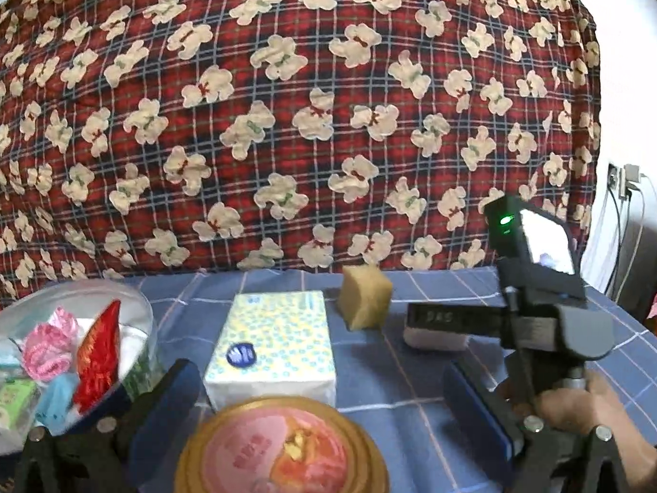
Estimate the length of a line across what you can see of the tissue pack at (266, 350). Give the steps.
True span ~ 9.2 cm
Edges: (213, 352), (331, 348)
Apparent span = sqrt((331 - 213)**2 + (352 - 348)**2) = 118 px
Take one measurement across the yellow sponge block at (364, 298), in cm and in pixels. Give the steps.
True span ~ 7.9 cm
Edges: (359, 330), (370, 264)
Apparent span = sqrt((370 - 359)**2 + (330 - 264)**2) = 67 px
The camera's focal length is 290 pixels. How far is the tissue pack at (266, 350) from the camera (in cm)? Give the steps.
Depth = focal length * true span / apparent span = 290 * 9.2 / 118 = 22.6 cm
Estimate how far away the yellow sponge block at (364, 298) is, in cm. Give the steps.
Depth = focal length * true span / apparent span = 290 * 7.9 / 67 = 34.2 cm
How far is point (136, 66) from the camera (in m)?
0.283
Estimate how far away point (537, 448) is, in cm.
5.2
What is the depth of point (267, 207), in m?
0.420
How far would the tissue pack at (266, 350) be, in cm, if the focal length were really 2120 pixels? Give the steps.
Depth = focal length * true span / apparent span = 2120 * 9.2 / 118 = 165.3 cm
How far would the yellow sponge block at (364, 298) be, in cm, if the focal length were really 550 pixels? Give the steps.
Depth = focal length * true span / apparent span = 550 * 7.9 / 67 = 64.9 cm
